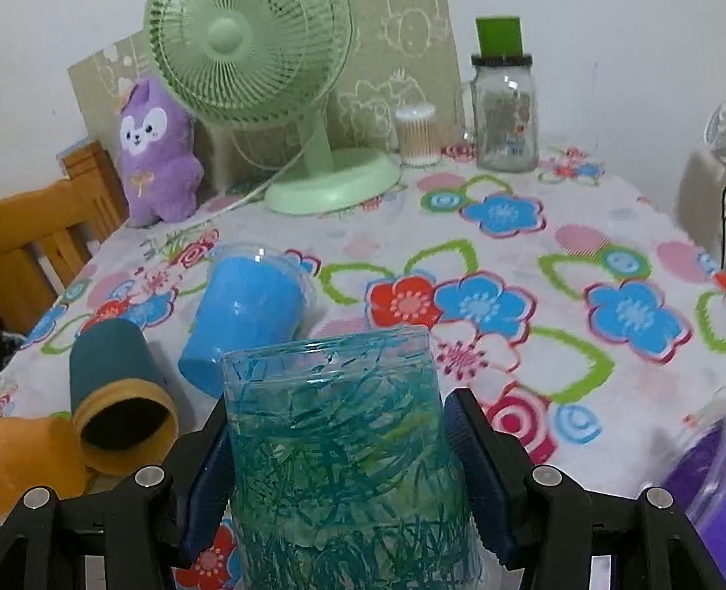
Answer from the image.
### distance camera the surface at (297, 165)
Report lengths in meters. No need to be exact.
0.51 meters

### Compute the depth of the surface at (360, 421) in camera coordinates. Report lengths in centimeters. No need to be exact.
8 centimeters

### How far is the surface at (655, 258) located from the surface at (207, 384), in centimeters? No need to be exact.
35 centimeters

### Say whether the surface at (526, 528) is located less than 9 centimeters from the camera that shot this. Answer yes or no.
yes

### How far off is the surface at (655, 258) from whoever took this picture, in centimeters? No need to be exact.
27 centimeters

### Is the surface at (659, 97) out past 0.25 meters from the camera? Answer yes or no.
yes

